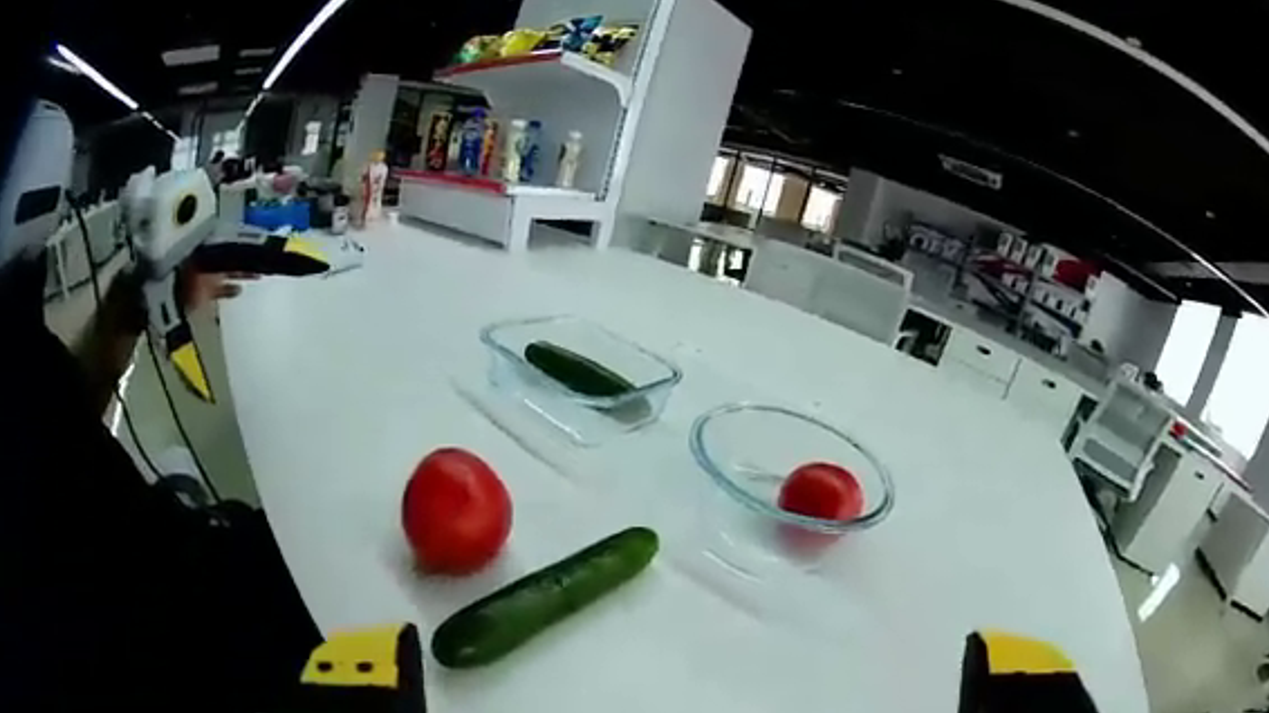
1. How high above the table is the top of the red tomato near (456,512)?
2.6 in
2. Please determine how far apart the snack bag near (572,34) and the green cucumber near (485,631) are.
52.2 in
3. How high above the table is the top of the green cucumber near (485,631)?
1.2 in
